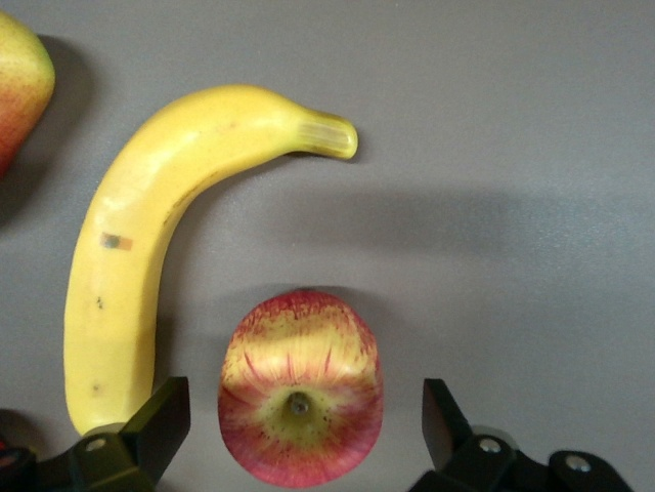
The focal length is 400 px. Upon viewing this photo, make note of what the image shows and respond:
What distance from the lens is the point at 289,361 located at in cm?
14.0

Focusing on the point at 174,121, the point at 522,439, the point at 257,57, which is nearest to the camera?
the point at 174,121

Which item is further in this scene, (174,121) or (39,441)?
(39,441)

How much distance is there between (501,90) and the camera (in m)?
0.194

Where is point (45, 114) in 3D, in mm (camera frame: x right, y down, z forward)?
(-139, -66, 192)

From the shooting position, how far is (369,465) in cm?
21.4

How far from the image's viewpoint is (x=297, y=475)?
145 millimetres

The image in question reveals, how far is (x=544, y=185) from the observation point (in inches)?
7.83

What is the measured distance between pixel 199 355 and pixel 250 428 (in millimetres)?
75

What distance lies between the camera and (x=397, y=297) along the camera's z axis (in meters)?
0.204

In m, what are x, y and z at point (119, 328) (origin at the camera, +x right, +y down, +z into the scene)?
(-0.090, 0.033, 0.168)

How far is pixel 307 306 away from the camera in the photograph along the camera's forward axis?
0.167 meters

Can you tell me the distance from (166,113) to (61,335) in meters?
0.132

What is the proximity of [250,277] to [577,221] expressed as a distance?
0.557 feet

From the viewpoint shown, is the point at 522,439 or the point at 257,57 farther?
the point at 522,439

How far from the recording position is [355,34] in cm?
19.0

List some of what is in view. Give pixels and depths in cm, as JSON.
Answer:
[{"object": "yellow banana", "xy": [154, 237], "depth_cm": 16.7}, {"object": "apple", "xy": [300, 405], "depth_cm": 14.9}]

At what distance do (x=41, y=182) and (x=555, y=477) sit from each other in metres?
0.240
